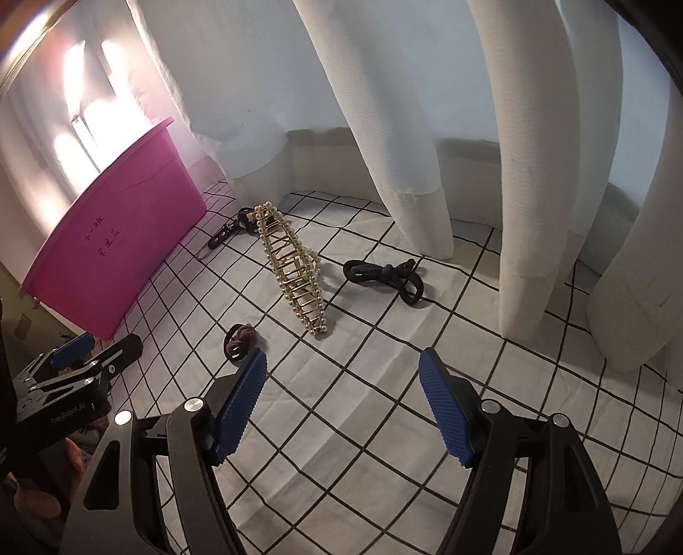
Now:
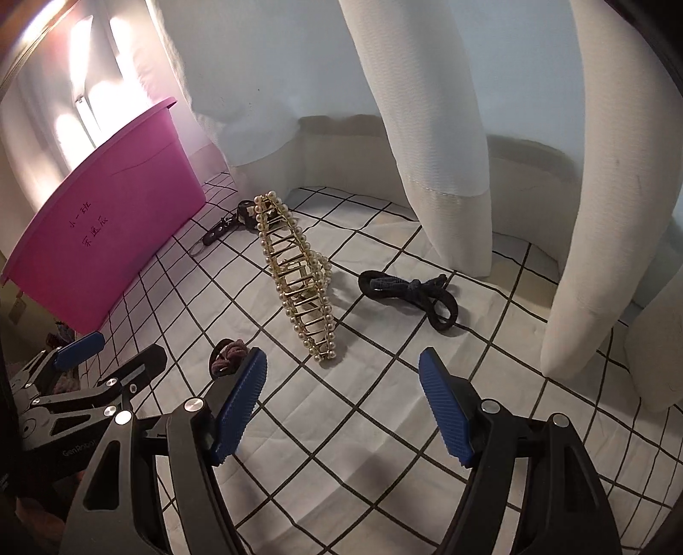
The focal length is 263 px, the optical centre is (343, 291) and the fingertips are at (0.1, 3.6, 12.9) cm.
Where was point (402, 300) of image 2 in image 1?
[378, 282]
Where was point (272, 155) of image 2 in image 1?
[265, 166]
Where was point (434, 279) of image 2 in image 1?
[403, 263]
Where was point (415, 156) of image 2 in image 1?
[379, 165]
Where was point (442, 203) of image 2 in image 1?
[403, 201]
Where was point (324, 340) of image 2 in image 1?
[316, 317]
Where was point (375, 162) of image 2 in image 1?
[354, 167]
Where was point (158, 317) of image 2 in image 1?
[173, 315]
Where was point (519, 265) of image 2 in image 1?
[481, 247]
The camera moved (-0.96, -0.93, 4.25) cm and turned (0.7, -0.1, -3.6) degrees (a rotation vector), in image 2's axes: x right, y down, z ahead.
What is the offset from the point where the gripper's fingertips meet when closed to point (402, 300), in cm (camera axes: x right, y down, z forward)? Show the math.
Match in image 1: (378, 282)
Lens distortion: small
Corrected for the turn = (378, 282) rotated by (-0.7, 0.1, 3.6) degrees = (379, 287)
Disparity in x = 379 - 402 = -23 px
Pixels from centre = 379 - 343 = 36 px
Depth = (focal length × move right - pixels from centre × move ahead) / disparity = (263 × (-0.96) - 36 × 4.25) / (-23) = (-252.48 - 153) / (-23) = -405.48 / (-23) = 17.6 cm
Right of the camera = (x - centre x) × depth / focal length = (402 - 343) × 17.6 / 263 = 3.9 cm
Down from the camera = (y - centre y) × depth / focal length = (300 - 291) × 17.6 / 263 = 0.6 cm
Offset = (right, down, depth) - fingertips = (3.9, 0.6, 17.6) - (0.1, 3.6, 12.9) = (3.8, -3.0, 4.7) cm
Would the fingertips close on that exact spot? no
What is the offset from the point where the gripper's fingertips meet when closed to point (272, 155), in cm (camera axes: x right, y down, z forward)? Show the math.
Match in image 1: (265, 166)
Lens distortion: too large to triangulate
Depth ≈ 25.2 cm
Right of the camera ≈ -7.7 cm
Down from the camera ≈ -14.8 cm
Offset = (right, down, depth) - fingertips = (-7.7, -14.8, 25.2) - (0.1, 3.6, 12.9) = (-7.8, -18.4, 12.3) cm
Would the fingertips close on that exact spot? no
